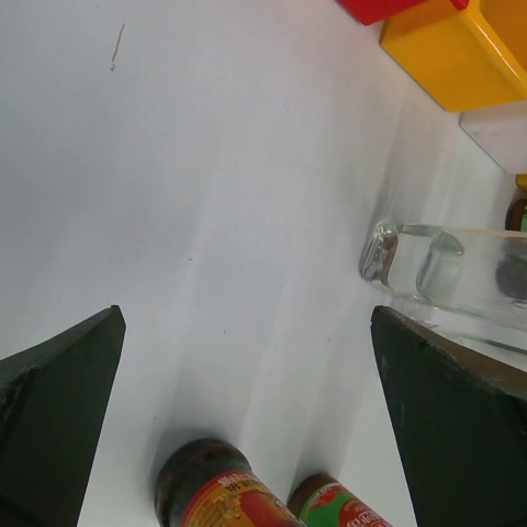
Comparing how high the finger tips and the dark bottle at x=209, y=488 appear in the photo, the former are higher.
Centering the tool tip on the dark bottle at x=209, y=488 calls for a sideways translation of 0.9 inches left.
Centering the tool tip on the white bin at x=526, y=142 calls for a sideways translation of 10.0 inches right.
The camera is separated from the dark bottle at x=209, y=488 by 9.6 inches.
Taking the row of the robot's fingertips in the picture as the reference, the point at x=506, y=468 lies below it.
